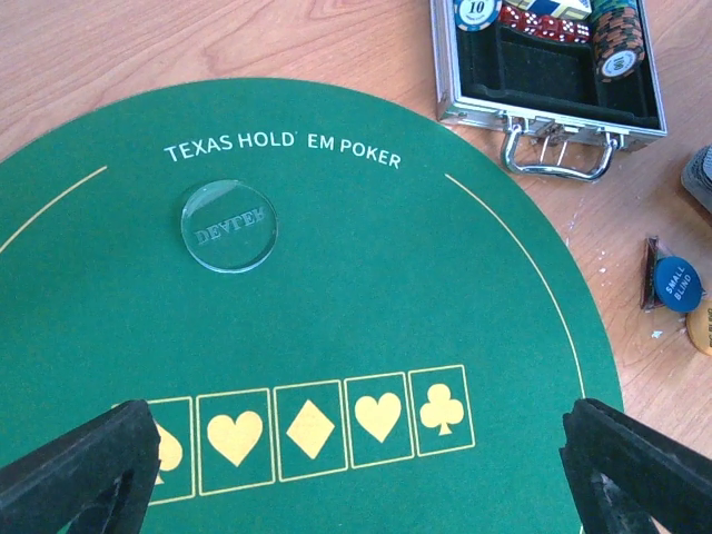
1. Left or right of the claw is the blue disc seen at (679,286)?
Right
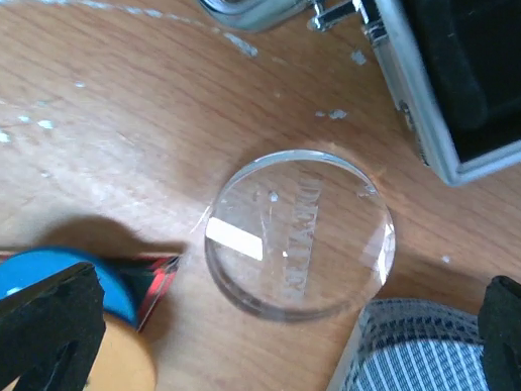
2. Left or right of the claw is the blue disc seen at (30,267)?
Left
